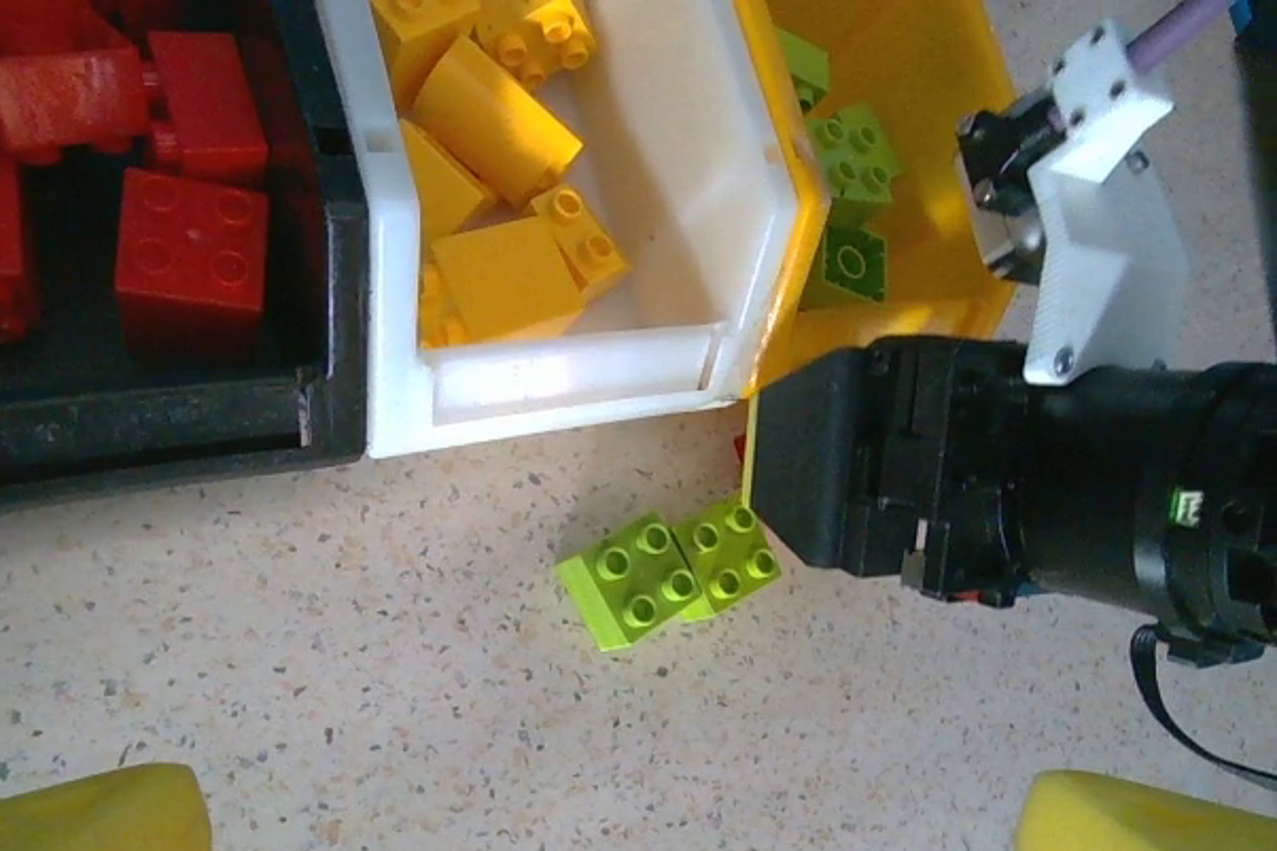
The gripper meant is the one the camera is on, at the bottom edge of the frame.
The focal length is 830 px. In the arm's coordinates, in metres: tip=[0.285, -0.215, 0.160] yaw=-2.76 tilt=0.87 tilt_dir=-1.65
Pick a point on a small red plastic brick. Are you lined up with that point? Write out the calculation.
Small red plastic brick: at (196, 234)
Going straight down, the gripper lands at: (356, 773)
Gap right in the image ≈ -0.057 m
Gap up in the image ≈ 0.122 m
Image right, in the arm's axes = (cos(yaw), sin(yaw)) = (cos(-2.76), sin(-2.76)) = (-0.928, -0.372)
Image up, in the arm's axes = (-sin(yaw), cos(yaw)) = (0.372, -0.928)
Move = gap right × image right + gap up × image up = -0.057 × (-0.928, -0.372) + 0.122 × (0.372, -0.928) = (0.098, -0.092) m
Goal = tip + move = (0.285, -0.215) + (0.098, -0.092) = (0.383, -0.307) m
Distance to move = √(0.098² + (-0.092)²) = 0.134 m
Lined up (within 0.02 m)? 0.134 ≥ 0.02, so no
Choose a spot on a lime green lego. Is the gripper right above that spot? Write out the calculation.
Lime green lego: at (628, 584)
Going straight down, the gripper lands at: (356, 773)
Gap right in the image ≈ 0.071 m
Gap up in the image ≈ 0.053 m
Image right, in the arm's axes = (cos(yaw), sin(yaw)) = (cos(-2.76), sin(-2.76)) = (-0.928, -0.372)
Image up, in the arm's axes = (-sin(yaw), cos(yaw)) = (0.372, -0.928)
Move = gap right × image right + gap up × image up = 0.071 × (-0.928, -0.372) + 0.053 × (0.372, -0.928) = (-0.046, -0.076) m
Goal = tip + move = (0.285, -0.215) + (-0.046, -0.076) = (0.239, -0.291) m
Distance to move = √((-0.046)² + (-0.076)²) = 0.089 m
Lined up (within 0.02 m)? 0.089 ≥ 0.02, so no
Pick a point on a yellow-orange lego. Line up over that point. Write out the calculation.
Yellow-orange lego: at (474, 107)
Going straight down, the gripper lands at: (356, 773)
Gap right in the image ≈ 0.011 m
Gap up in the image ≈ 0.192 m
Image right, in the arm's axes = (cos(yaw), sin(yaw)) = (cos(-2.76), sin(-2.76)) = (-0.928, -0.372)
Image up, in the arm's axes = (-sin(yaw), cos(yaw)) = (0.372, -0.928)
Move = gap right × image right + gap up × image up = 0.011 × (-0.928, -0.372) + 0.192 × (0.372, -0.928) = (0.061, -0.182) m
Goal = tip + move = (0.285, -0.215) + (0.061, -0.182) = (0.346, -0.397) m
Distance to move = √(0.061² + (-0.182)²) = 0.192 m
Lined up before moving (within 0.02 m)? 0.192 ≥ 0.02, so no
